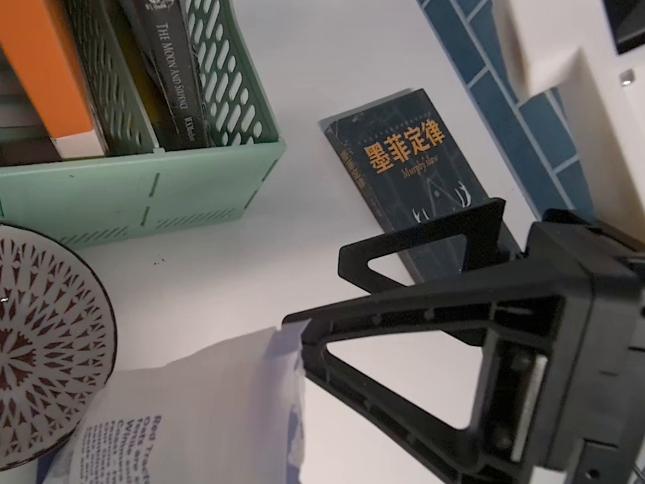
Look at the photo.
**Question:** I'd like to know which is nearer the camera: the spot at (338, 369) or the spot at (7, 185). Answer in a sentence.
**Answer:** Looking at the spot at (338, 369) and the spot at (7, 185), the camera sits closer to the spot at (338, 369).

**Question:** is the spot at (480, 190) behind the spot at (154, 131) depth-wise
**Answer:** Yes.

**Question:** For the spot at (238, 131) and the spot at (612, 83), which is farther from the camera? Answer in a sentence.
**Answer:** Between the spot at (612, 83) and the spot at (238, 131), the one that lies farther from the camera is the spot at (238, 131).

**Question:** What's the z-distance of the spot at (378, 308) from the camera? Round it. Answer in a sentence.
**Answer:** Relative to the camera, the spot at (378, 308) sits at a depth of 5in.

